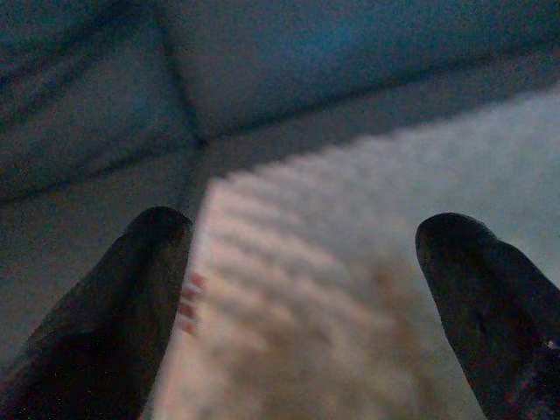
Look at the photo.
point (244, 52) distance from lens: 45cm
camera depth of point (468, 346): 8cm
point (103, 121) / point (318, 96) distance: 29cm
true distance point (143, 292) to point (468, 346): 7cm
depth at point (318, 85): 46cm
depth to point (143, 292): 7cm
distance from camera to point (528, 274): 7cm
